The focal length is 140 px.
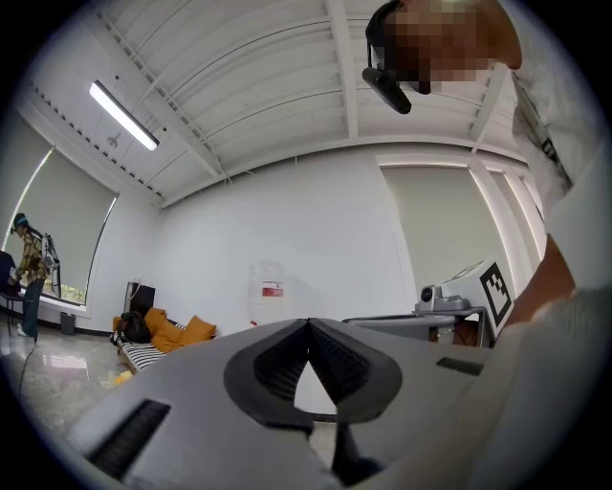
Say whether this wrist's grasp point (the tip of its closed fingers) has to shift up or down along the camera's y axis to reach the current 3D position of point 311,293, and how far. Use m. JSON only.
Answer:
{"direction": "down", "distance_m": 0.346}

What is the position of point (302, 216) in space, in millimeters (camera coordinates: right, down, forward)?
(-38, -282, 1446)

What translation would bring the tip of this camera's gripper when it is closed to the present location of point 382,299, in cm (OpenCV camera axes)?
(57.6, 36.3, 87.9)

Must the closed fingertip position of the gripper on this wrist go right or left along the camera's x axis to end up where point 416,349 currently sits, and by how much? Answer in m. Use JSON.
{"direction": "right", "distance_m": 0.042}

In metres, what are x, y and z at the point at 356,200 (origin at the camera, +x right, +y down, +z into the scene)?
(0.496, -0.440, 1.365)

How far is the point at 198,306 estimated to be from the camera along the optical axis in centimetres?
137.4

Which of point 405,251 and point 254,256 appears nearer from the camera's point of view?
point 405,251

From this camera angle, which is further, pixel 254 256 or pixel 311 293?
pixel 254 256

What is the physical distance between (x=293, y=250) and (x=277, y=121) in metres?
1.573

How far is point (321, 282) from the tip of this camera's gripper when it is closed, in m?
1.084

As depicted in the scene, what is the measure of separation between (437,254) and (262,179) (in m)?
2.232

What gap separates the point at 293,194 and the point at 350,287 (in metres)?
1.155

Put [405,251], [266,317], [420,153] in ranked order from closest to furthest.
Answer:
[266,317] → [405,251] → [420,153]

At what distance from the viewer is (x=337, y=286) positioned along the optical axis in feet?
3.656

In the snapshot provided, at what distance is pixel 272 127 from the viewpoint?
4.926 ft

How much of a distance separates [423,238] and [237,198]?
226.7 cm

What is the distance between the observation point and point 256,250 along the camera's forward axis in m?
1.437

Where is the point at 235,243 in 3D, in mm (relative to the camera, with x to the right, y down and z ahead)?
(-802, -11, 1547)

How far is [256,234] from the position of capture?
1513 millimetres

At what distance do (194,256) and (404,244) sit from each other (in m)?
2.425

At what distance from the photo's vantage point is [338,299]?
1074 millimetres

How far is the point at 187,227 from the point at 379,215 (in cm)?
272.6

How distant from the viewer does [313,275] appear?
1.197m

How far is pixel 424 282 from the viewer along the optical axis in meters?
1.034

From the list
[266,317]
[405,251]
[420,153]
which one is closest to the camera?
[266,317]

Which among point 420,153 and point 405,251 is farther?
point 420,153

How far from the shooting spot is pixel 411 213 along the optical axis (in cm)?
129.3
